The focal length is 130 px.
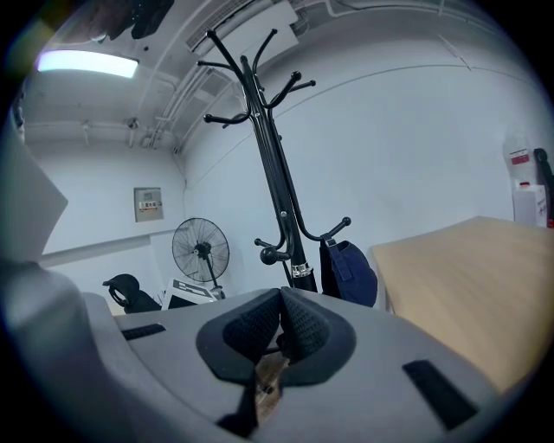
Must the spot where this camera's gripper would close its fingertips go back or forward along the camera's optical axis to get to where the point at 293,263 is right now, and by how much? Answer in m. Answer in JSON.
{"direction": "forward", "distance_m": 0.167}

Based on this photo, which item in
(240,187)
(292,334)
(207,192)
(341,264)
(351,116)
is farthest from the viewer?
(207,192)

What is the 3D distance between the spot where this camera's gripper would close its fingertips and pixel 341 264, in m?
0.20

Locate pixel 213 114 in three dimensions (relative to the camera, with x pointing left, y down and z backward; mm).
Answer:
(1033, -1718, -1621)

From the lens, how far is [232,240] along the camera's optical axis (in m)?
1.66

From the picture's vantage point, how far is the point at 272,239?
135.8cm

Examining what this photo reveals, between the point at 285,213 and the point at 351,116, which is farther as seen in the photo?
the point at 351,116

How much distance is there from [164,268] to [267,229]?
189.8cm

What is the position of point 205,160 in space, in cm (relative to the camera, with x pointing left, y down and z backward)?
(114.5, -98.0, -180.7)

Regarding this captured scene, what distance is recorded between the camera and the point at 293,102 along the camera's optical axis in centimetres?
108.6

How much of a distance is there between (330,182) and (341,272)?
949 millimetres

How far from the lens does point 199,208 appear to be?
6.490ft

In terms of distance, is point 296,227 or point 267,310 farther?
point 296,227

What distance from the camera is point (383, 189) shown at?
83.3 centimetres

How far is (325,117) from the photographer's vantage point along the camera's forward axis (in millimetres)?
966

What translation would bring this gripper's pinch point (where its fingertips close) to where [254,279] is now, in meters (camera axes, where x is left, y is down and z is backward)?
(0.285, 0.653, -1.438)

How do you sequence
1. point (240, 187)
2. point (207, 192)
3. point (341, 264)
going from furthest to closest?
point (207, 192)
point (240, 187)
point (341, 264)

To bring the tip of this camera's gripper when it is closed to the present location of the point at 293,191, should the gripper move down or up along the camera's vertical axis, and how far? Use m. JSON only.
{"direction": "up", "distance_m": 0.121}

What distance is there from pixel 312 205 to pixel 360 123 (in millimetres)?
828

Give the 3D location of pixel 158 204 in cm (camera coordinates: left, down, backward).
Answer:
(200.7, -30.6, -175.8)

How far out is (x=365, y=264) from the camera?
259 millimetres

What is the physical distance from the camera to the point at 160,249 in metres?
1.70

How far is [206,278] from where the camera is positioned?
5.229 feet

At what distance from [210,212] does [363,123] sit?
209.9 centimetres

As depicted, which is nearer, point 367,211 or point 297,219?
point 297,219

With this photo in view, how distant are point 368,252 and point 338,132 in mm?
1020

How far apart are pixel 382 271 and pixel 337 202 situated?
0.61m
